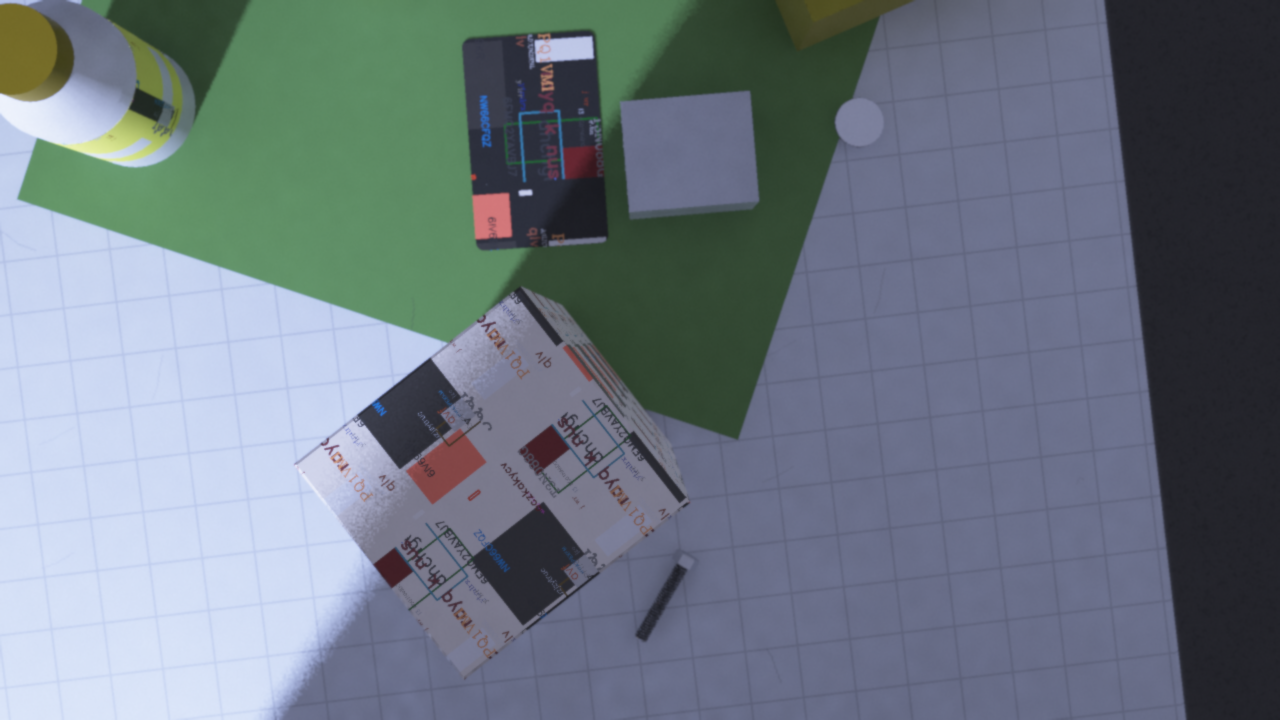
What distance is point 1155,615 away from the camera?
0.53 metres

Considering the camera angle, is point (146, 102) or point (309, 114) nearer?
point (146, 102)

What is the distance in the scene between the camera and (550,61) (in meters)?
0.53

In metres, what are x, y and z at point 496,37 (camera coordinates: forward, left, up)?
(0.527, 0.058, 0.131)

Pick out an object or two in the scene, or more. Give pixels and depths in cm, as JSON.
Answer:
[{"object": "box", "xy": [498, 477], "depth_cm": 33.8}, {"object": "block", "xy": [689, 155], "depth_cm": 49.8}]

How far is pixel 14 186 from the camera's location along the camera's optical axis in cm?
52.9

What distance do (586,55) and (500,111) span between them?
0.137 feet

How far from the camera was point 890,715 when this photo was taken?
0.53 meters

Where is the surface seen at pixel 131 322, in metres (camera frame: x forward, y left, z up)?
(0.530, 0.208, 0.015)

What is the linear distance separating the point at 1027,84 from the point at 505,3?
8.47 inches

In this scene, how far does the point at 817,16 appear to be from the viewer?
47.9 centimetres

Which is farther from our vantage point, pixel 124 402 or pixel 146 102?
pixel 124 402

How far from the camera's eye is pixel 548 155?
0.53 metres

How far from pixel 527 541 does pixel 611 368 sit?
0.19 m

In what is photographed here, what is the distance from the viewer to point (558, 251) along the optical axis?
52.9cm

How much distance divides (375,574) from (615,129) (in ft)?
0.68

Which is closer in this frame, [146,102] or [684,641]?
[146,102]

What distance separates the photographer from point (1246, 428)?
1.14 metres
